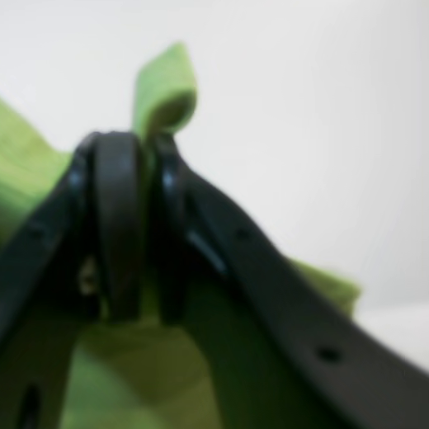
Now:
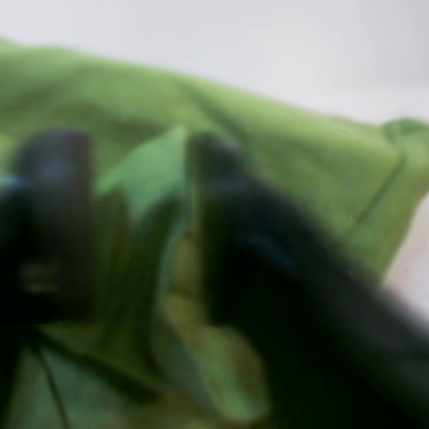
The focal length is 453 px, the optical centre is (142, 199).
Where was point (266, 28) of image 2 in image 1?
hidden
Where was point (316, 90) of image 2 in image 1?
hidden
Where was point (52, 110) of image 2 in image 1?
hidden
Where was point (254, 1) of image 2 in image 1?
hidden
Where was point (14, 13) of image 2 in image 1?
hidden
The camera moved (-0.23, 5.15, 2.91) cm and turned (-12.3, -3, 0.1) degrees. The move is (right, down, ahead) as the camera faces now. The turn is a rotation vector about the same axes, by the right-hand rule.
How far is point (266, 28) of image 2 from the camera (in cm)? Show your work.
In image 1: hidden, so can't triangulate
Depth by eye ≈ 16.3 cm
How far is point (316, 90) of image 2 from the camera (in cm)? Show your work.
In image 1: hidden, so can't triangulate
Depth by eye ≈ 16.3 cm
